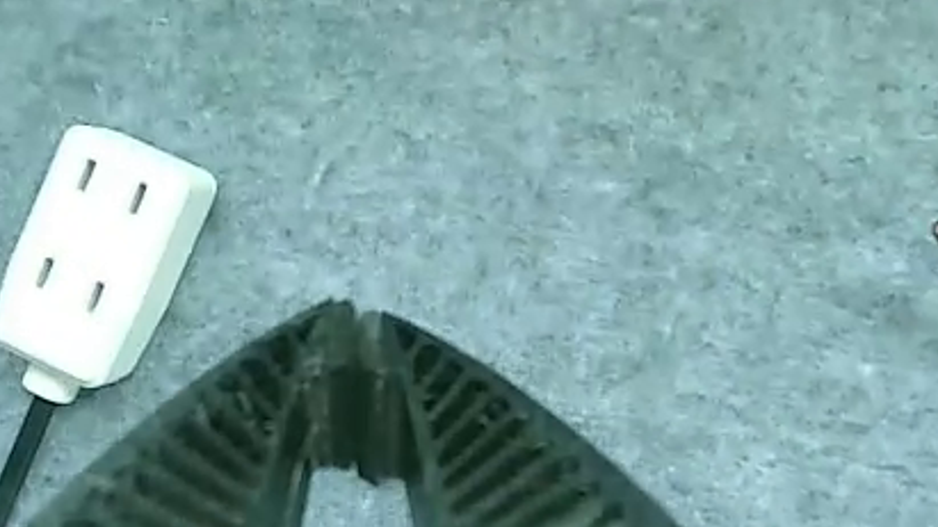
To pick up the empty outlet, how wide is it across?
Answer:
3.3 cm
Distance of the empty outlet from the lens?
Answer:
20.8 cm
